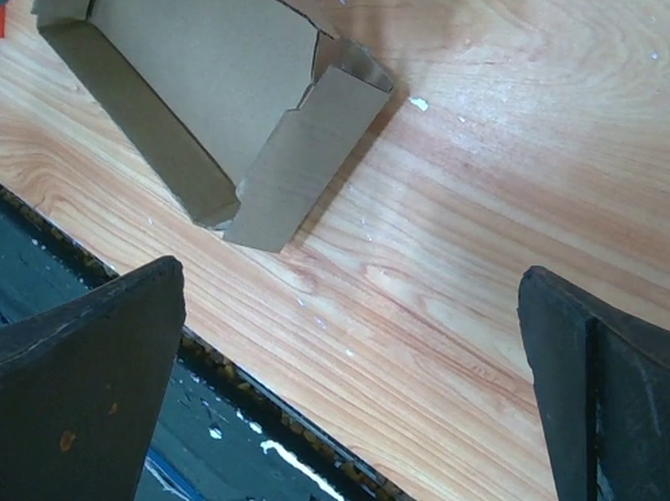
What is the forward (approach-axis) distance from the jaw tips to the cardboard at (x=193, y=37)?
Answer: 11.9 centimetres.
How far left/right must the TCP travel to sit in line with the cardboard?
Answer: Left 6.8 centimetres.
